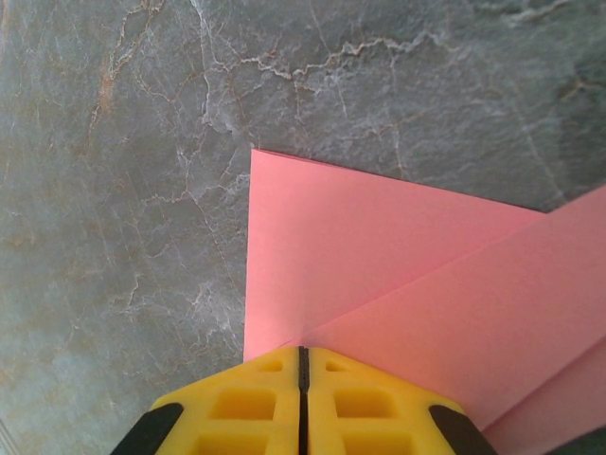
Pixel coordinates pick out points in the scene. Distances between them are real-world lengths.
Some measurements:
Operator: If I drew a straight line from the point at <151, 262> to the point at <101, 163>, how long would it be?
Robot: 4.8 cm
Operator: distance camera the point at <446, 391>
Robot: 7.2 cm
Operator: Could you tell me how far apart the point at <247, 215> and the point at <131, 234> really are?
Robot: 7.1 cm
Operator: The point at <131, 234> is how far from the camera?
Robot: 14.6 cm
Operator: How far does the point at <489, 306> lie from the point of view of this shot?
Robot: 6.4 cm
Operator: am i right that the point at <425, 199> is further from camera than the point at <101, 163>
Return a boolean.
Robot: false
